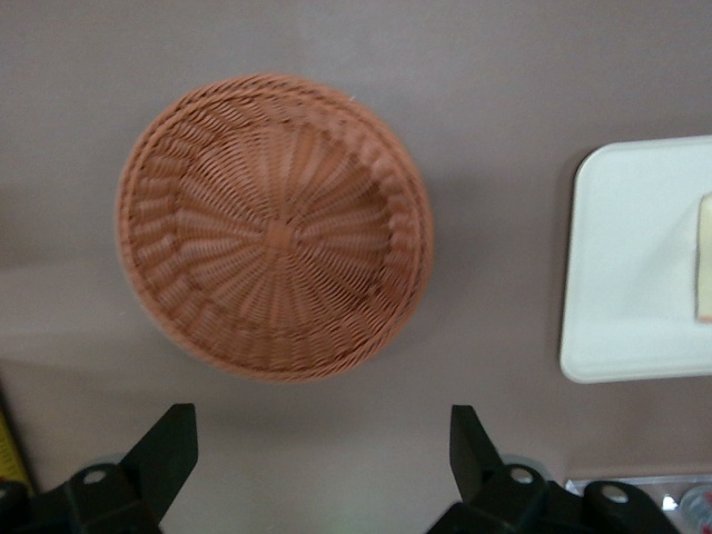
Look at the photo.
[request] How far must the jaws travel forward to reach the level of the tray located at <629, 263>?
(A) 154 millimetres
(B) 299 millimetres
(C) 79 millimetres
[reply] B
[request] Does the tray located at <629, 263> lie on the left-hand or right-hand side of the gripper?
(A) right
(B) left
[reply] A
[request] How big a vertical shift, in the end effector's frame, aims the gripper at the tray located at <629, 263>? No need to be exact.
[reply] Up by 13 millimetres.
